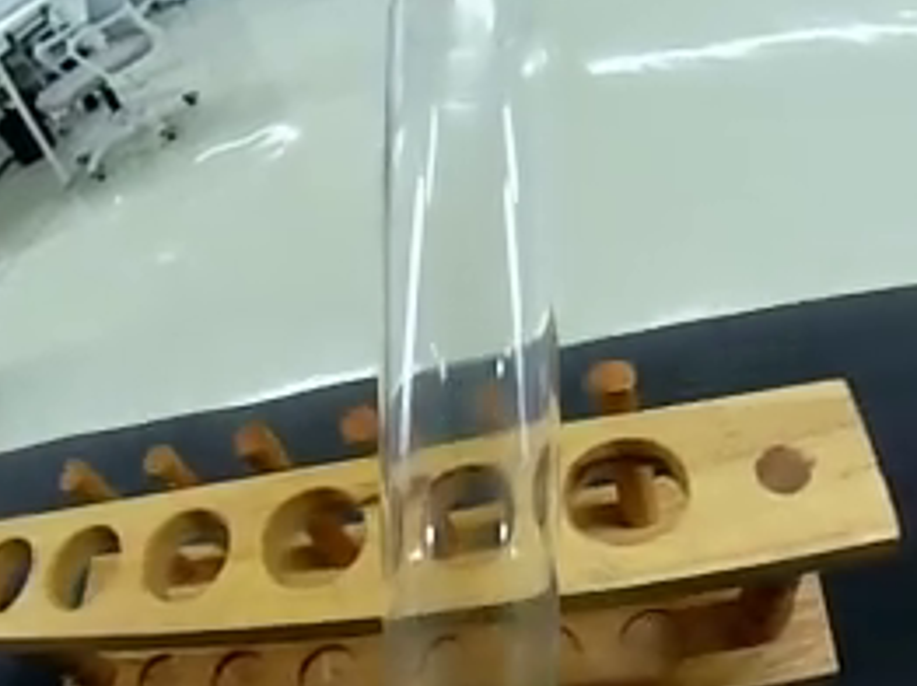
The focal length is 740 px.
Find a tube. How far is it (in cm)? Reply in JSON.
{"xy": [474, 414], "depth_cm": 11.2}
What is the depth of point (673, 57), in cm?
201.8
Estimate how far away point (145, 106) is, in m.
2.690
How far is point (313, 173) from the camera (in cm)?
201.5
